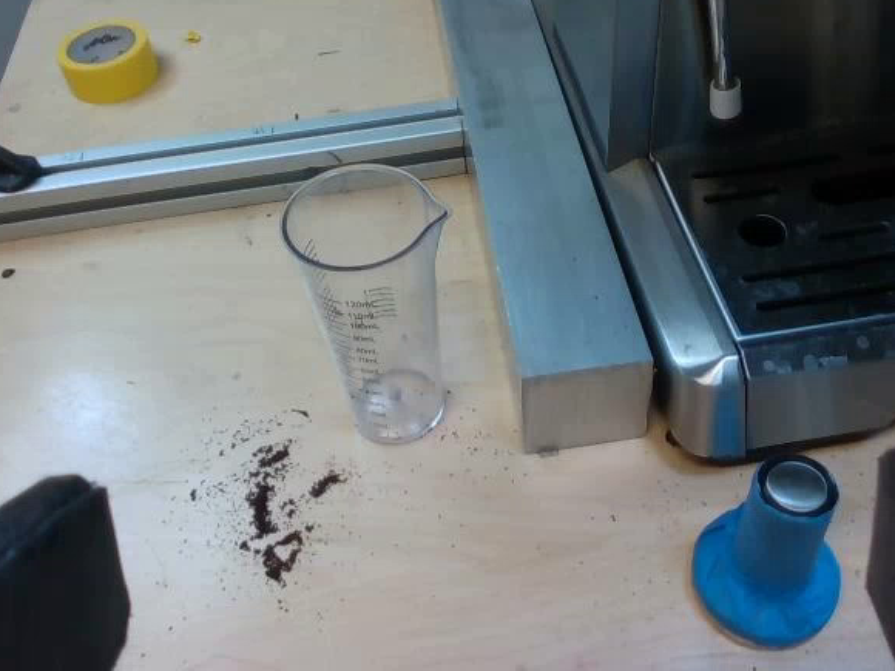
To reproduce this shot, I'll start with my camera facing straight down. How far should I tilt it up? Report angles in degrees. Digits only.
41
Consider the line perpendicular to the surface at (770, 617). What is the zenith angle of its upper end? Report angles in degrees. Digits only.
43
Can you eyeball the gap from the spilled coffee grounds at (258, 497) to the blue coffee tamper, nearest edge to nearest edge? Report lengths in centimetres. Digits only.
15.9
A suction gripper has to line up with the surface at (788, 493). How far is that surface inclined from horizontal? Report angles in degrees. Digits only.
4
